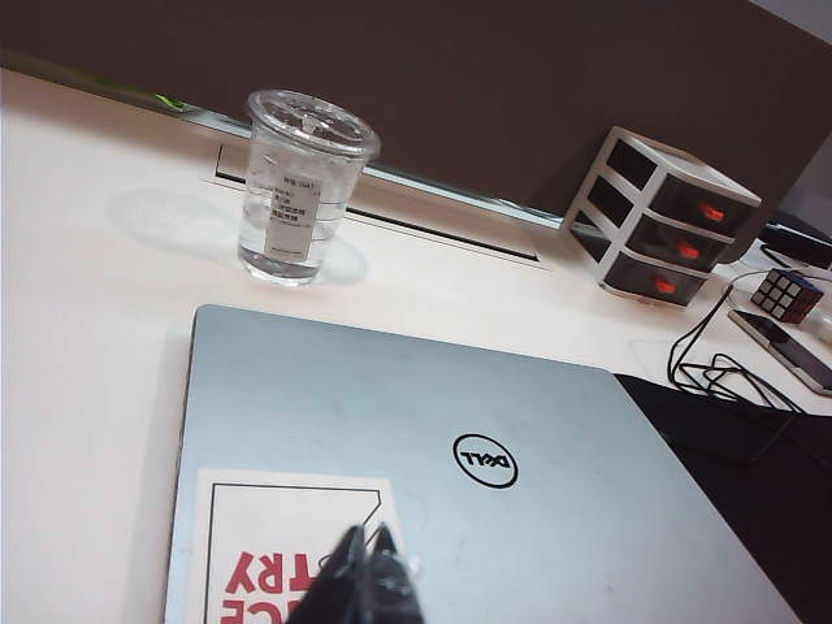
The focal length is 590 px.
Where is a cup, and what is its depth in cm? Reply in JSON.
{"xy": [310, 152], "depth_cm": 38.7}
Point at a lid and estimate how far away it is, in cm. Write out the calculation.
Location: (307, 120)
Endpoints: (250, 95), (378, 150)
Size in the image = sqrt((378 - 250)^2 + (150 - 95)^2) = 139 px
Physical size: about 9.2 cm
Distance = focal length * physical size / size in the image = 590 * 9.2 / 139 = 39.1 cm
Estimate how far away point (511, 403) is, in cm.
38.9
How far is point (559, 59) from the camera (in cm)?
69.0
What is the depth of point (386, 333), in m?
0.403
